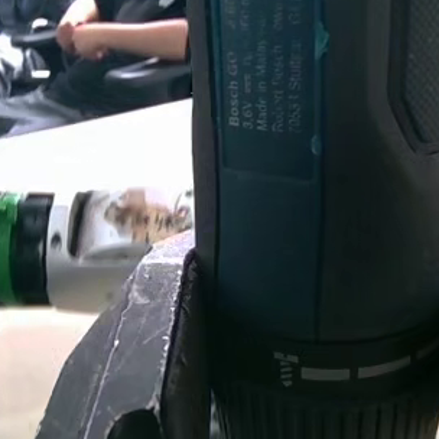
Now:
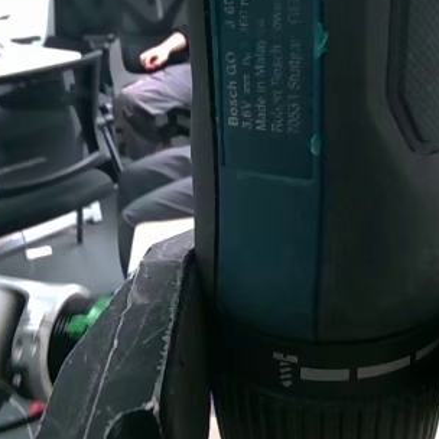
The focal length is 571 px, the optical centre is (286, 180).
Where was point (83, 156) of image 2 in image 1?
out of view
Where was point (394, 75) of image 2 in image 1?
on the gripper
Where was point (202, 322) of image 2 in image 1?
on the gripper
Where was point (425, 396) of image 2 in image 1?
on the gripper
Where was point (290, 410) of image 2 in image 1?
on the gripper
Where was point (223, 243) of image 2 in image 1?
on the gripper
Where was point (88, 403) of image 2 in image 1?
on the gripper
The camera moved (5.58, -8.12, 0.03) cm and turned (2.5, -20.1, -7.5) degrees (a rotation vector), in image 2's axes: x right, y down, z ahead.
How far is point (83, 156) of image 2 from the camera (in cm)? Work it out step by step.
Match in image 1: out of view, so can't triangulate
Depth ≈ 161.5 cm
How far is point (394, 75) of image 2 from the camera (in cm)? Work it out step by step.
Match in image 1: it moves with the camera, so can't triangulate
Depth ≈ 6.1 cm
